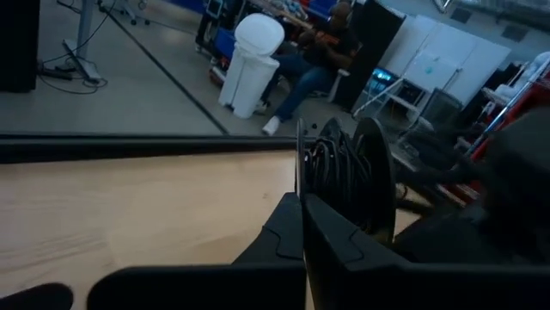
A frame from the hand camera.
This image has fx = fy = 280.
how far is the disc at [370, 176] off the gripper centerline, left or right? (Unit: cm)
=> 3.2 centimeters to the right.
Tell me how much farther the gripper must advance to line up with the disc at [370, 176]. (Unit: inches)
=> 0.8 inches.
